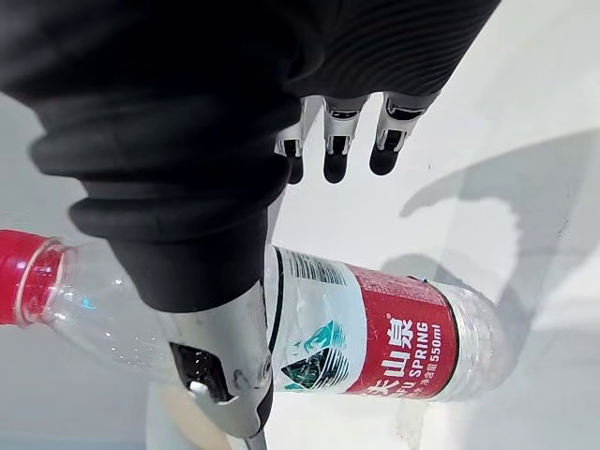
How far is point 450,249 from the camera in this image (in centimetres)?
21.5

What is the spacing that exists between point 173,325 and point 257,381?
3.3cm

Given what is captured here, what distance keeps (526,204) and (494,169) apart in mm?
36

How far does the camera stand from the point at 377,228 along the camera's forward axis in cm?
29.0

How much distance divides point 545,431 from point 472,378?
0.04m

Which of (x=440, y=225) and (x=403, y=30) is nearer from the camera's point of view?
(x=403, y=30)

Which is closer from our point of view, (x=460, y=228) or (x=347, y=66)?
(x=347, y=66)

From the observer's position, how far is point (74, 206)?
62mm

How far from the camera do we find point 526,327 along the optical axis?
0.16 metres

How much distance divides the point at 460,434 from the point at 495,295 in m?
0.09

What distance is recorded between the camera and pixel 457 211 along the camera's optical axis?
21.6 centimetres

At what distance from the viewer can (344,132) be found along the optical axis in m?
0.16

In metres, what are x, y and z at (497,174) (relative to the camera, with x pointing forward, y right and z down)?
(0.194, 0.140, -0.041)

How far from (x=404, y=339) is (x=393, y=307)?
15 millimetres

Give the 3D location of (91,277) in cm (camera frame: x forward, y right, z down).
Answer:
(9.3, -6.7, 1.4)

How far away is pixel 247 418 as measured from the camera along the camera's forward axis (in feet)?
0.29

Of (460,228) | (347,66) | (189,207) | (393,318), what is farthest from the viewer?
(460,228)

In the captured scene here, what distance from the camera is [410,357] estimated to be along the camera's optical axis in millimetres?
132

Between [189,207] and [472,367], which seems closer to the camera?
[189,207]

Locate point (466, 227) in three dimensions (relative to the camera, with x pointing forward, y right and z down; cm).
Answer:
(20.7, 12.6, -0.6)

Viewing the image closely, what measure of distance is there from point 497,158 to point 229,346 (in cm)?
21.6

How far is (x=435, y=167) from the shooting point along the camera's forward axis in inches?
9.43

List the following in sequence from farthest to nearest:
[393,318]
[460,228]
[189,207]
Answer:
[460,228] → [393,318] → [189,207]
